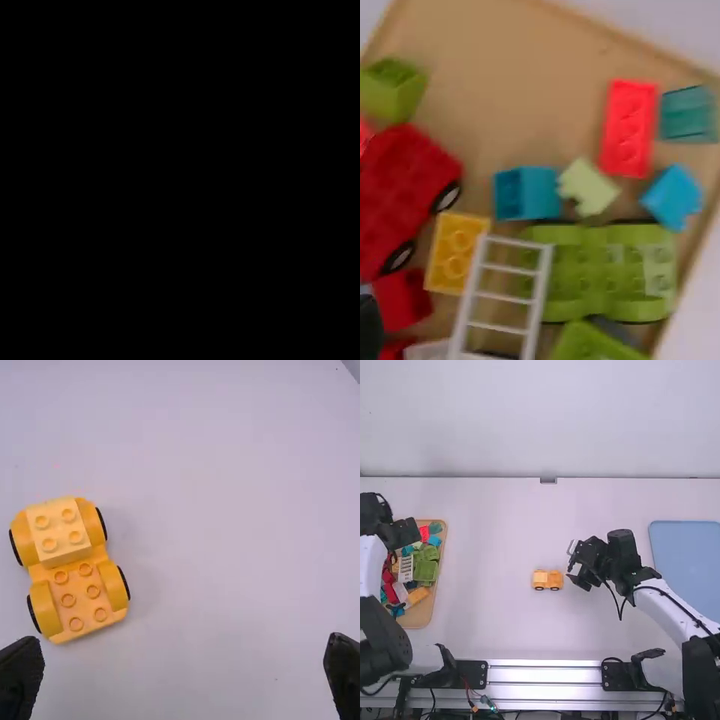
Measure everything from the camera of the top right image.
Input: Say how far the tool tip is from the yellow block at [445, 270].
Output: Approx. 6.3 in.
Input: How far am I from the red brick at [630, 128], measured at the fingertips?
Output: Approx. 6.9 in.
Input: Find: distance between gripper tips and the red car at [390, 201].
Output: Approx. 7.3 in.
